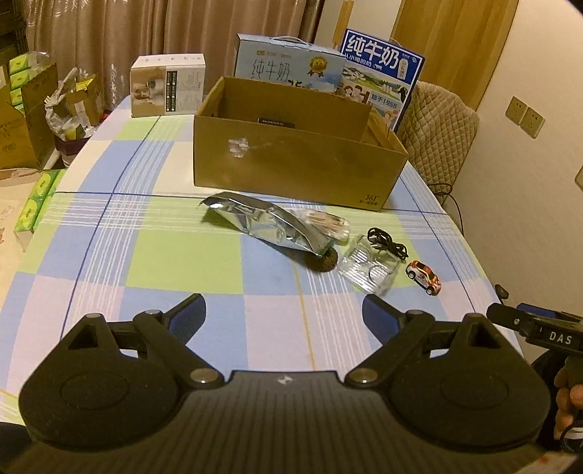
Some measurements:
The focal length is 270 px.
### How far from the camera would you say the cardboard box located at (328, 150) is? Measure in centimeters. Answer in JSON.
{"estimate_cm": 38.1}

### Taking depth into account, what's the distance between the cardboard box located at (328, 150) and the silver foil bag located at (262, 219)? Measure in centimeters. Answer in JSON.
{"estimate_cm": 14.1}

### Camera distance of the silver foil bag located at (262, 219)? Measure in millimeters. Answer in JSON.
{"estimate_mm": 354}

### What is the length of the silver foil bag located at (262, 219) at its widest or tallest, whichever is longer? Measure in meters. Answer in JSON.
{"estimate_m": 0.186}

